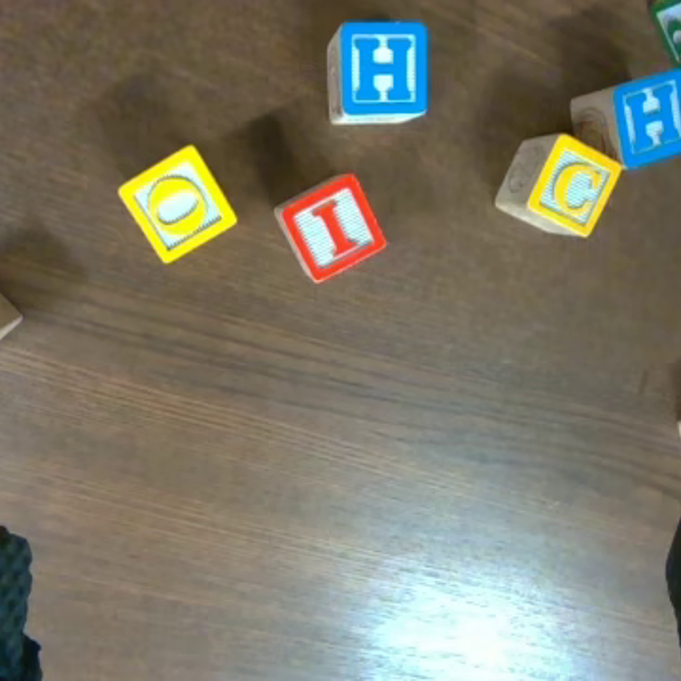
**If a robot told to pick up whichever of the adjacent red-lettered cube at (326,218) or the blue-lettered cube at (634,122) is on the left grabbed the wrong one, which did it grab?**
the blue-lettered cube

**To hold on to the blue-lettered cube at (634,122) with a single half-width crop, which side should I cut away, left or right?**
left

